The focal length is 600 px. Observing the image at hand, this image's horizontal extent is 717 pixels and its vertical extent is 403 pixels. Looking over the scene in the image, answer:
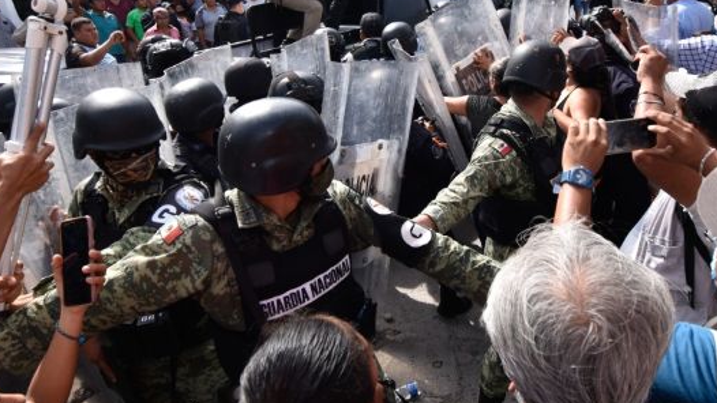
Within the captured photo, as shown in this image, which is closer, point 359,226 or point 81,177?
point 359,226

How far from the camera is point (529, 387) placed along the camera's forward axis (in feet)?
3.29

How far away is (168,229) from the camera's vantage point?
1837mm

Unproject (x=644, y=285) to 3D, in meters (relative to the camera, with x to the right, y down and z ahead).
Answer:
(0.50, 0.15, 1.02)

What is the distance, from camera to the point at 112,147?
238cm

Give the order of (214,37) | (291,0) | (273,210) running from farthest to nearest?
(214,37), (291,0), (273,210)

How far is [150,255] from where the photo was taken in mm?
1806

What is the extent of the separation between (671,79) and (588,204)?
1.14 m

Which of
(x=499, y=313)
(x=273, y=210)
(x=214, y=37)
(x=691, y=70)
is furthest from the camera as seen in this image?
(x=214, y=37)

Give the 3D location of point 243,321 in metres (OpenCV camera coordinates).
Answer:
(-0.37, 0.39, 1.95)

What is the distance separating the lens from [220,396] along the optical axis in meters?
2.39

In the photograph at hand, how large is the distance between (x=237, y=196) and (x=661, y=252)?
1.45 m

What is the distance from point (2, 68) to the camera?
7.53 metres

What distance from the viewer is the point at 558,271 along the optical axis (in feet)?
3.36

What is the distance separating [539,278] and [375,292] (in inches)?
77.0

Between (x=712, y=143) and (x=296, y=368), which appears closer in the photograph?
(x=296, y=368)

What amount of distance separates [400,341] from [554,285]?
2744mm

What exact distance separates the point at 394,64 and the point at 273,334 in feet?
7.09

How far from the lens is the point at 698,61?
3569mm

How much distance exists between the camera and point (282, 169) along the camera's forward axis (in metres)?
1.81

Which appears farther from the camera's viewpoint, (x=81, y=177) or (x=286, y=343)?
(x=81, y=177)

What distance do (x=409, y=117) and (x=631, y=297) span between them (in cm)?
226

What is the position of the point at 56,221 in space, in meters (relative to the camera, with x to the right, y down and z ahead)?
(-1.14, 0.08, 2.38)
